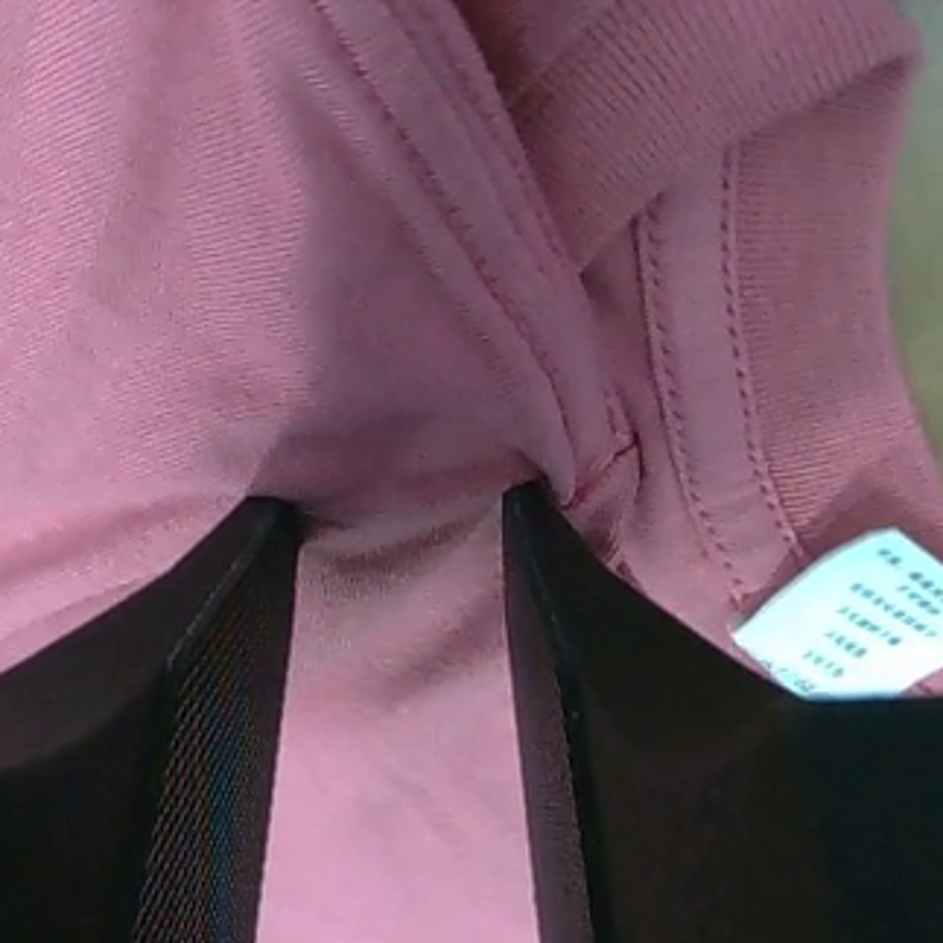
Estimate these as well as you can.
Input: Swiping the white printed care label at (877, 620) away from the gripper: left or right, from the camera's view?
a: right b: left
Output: a: right
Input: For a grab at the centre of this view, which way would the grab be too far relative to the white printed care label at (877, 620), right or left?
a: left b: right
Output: a: left
